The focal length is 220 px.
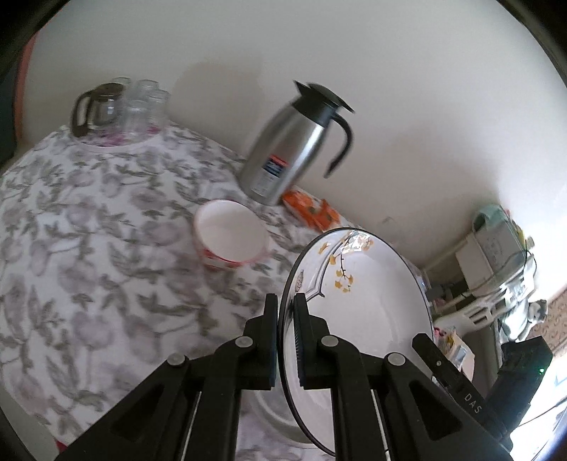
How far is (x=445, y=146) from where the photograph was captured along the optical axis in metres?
0.46

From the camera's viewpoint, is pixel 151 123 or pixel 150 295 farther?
pixel 151 123

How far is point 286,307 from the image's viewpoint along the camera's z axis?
0.368 feet

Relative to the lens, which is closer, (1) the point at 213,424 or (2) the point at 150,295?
(1) the point at 213,424

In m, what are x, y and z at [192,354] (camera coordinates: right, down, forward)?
(-0.116, 0.143, 0.238)

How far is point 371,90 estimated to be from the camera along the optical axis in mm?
407

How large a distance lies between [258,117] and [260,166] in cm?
18.9

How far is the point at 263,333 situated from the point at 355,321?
0.11 metres

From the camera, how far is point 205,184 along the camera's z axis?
418 millimetres

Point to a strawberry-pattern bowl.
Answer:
(230, 234)

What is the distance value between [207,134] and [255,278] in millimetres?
430

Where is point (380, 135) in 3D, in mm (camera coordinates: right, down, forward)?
(262, -290, 488)

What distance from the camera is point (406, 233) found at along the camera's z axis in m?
0.71

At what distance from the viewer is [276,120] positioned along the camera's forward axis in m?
0.37

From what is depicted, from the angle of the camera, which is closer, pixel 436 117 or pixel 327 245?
pixel 327 245

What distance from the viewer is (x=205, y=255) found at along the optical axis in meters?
0.29

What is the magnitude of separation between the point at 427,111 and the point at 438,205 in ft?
1.10

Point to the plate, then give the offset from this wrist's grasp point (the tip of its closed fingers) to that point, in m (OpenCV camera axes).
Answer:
[369, 312], offset (0.080, 0.028, 0.052)

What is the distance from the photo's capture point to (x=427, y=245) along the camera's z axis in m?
0.73
